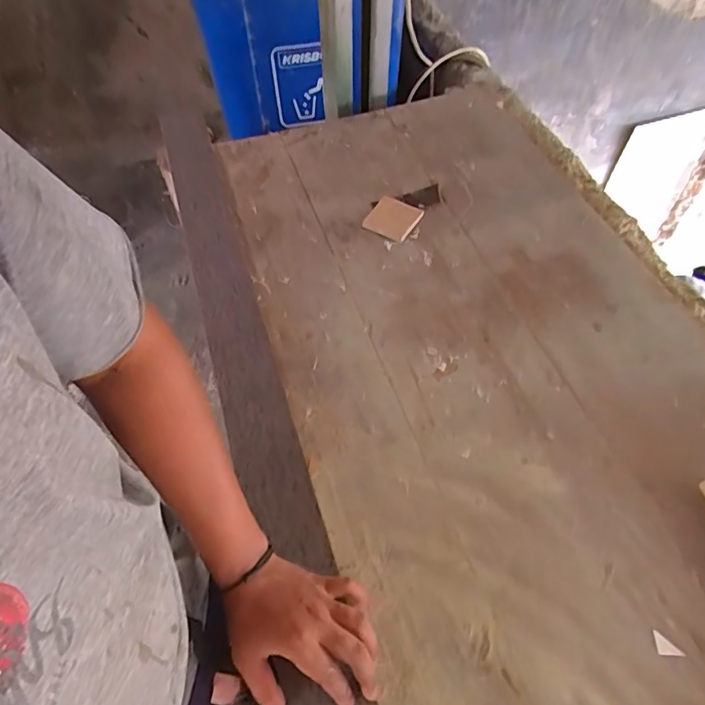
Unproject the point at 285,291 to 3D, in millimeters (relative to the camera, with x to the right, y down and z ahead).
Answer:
(-93, -84, 697)

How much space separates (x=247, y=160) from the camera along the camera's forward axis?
0.849 meters

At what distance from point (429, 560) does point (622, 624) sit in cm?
18.2

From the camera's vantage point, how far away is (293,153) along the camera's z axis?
877 mm

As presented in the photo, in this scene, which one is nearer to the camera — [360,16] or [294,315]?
[294,315]

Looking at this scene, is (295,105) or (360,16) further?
(295,105)

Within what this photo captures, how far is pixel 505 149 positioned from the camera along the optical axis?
0.915 meters

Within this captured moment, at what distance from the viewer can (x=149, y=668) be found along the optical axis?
315mm

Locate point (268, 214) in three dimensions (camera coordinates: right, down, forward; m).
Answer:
(-0.131, -0.216, 0.786)

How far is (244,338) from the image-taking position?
640 millimetres

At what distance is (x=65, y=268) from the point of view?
0.936 ft

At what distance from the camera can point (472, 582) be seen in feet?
1.607

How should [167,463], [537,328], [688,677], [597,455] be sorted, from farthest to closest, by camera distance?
[537,328] > [597,455] > [688,677] > [167,463]

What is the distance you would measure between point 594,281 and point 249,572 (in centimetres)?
55.7

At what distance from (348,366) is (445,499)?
0.197 meters

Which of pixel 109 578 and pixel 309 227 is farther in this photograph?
pixel 309 227

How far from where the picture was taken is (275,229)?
30.79 inches

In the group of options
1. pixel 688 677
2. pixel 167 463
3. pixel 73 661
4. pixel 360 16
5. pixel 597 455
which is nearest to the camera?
pixel 73 661

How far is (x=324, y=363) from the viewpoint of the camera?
2.068ft

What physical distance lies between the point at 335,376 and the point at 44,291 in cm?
38.2

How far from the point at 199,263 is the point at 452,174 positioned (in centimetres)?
43.4

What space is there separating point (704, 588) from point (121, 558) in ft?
1.690

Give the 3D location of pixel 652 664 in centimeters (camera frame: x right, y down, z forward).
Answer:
(26.8, 27.9, 45.4)
